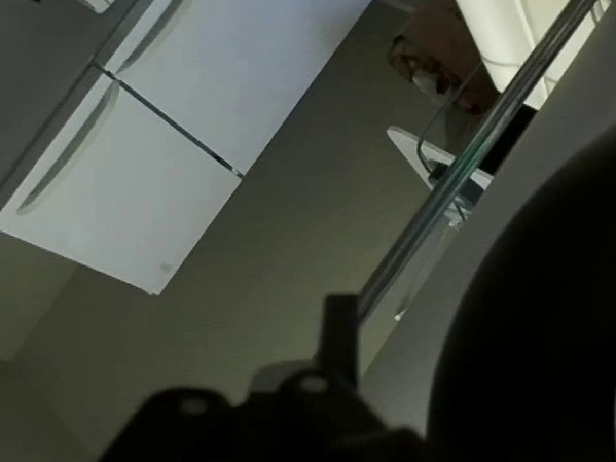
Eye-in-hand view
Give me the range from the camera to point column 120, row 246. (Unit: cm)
about 222.1cm
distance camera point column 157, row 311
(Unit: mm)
about 2754mm
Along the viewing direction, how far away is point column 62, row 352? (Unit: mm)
about 2925mm
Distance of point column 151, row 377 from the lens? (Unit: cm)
about 268.7cm
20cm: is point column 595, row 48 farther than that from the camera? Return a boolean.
true
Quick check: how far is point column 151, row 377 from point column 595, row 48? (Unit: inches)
about 99.7in
